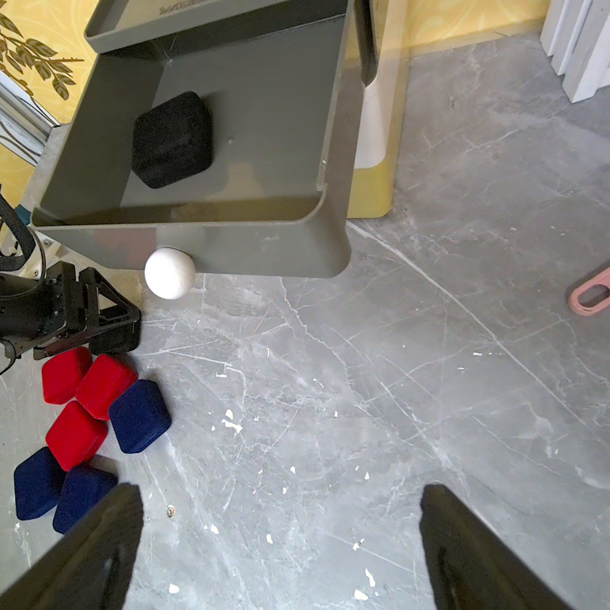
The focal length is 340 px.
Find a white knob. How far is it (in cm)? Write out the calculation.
Pixel: (170, 270)
Edge pixels: (144, 273), (194, 273)
Apparent size = 194 - 144 = 50 px
Real size ~ 2.9 cm
Distance from the camera = focal length * real size / apparent size = 340 * 2.9 / 50 = 19.7 cm
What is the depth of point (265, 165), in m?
0.23
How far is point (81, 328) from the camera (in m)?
0.34
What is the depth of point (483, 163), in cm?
34.1
